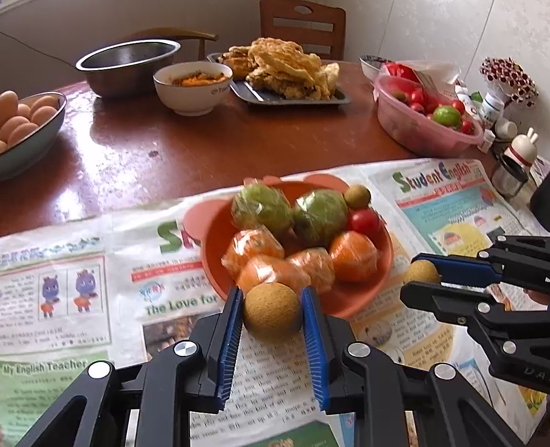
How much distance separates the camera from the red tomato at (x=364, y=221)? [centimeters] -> 23.2 centimeters
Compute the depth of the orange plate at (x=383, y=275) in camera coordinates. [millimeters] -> 212 millimeters
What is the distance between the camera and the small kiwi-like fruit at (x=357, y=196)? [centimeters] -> 24.2 centimeters
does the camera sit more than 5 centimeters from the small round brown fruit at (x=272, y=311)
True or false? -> True
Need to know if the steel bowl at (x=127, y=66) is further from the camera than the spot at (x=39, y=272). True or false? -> True
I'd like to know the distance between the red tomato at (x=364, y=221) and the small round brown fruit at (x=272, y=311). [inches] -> 5.9 inches
